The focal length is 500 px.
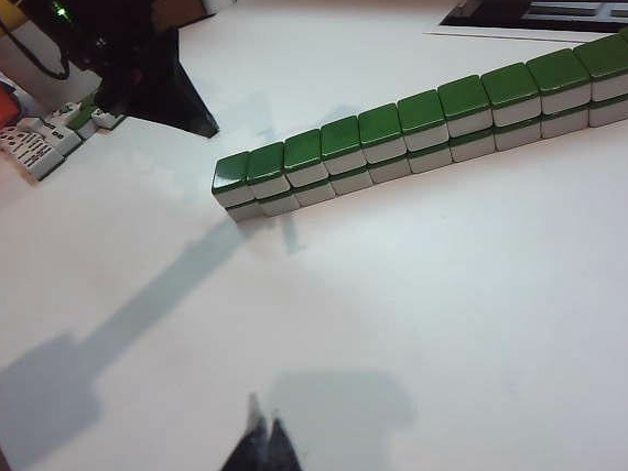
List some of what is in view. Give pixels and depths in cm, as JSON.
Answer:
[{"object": "wall", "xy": [429, 131], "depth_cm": 37.8}]

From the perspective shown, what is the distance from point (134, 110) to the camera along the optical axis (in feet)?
1.221

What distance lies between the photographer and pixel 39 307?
1.584 feet

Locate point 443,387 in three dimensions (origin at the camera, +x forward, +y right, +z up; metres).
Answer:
(0.290, 0.074, -0.087)

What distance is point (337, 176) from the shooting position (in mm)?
411

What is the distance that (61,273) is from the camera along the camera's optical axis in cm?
50.6

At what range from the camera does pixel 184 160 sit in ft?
1.841

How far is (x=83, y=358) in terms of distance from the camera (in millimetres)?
416

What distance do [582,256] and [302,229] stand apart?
206 mm

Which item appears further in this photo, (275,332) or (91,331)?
(91,331)

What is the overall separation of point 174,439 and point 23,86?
0.654 meters

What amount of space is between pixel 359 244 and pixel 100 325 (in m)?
0.235

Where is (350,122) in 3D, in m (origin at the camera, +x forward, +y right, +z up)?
(0.411, 0.030, 0.093)

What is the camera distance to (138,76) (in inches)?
13.91

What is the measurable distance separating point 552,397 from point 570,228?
0.115m

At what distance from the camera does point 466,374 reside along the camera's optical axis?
0.951 feet

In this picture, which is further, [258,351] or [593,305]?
[258,351]

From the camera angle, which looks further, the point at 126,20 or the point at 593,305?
the point at 126,20
